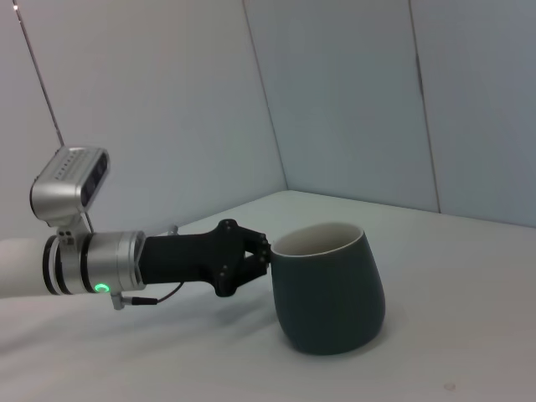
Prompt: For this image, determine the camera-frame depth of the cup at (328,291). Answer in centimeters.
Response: It's 41 cm away.

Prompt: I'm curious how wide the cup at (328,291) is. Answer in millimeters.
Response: Around 93 mm, I'd say.

